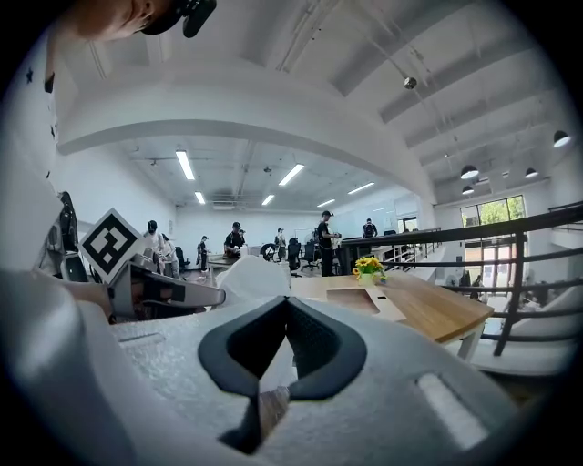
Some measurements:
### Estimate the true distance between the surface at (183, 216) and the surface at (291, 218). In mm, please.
4738mm.

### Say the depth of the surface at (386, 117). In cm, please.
225.4cm.

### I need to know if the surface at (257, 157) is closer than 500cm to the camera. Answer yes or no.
Yes.

